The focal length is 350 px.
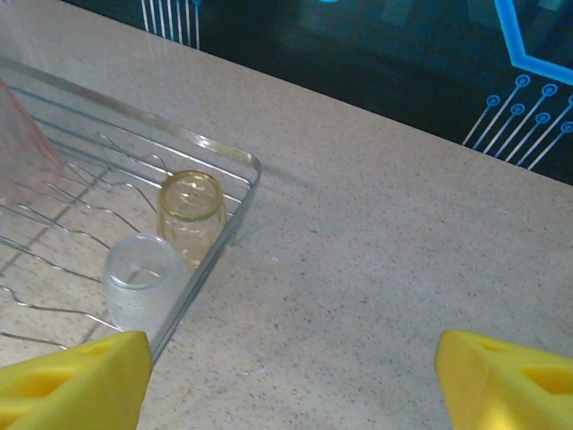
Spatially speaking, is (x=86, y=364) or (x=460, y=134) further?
(x=460, y=134)

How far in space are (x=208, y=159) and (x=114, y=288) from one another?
263 millimetres

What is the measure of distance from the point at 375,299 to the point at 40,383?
1.160 feet

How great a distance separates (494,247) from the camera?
457 mm

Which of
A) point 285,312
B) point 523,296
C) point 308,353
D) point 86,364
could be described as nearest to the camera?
point 86,364

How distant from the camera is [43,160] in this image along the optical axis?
1.260 ft

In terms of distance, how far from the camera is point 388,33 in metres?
0.505

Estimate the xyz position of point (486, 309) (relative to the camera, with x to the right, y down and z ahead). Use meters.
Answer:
(0.229, 0.105, 0.400)

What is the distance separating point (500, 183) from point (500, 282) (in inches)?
7.31

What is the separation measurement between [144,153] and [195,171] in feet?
0.618

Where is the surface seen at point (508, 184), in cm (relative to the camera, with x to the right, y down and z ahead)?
(34.0, -5.2, 53.6)

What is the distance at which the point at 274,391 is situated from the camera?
1.043ft

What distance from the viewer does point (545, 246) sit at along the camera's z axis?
1.545ft

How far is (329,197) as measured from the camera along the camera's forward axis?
46.9 centimetres

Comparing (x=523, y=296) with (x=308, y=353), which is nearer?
(x=308, y=353)

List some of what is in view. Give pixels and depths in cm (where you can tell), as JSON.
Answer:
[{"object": "clear cup", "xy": [139, 288]}, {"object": "amber cup", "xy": [190, 210], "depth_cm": 29.9}]

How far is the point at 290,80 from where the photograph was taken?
2.024 ft

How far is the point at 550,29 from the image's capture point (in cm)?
43.2
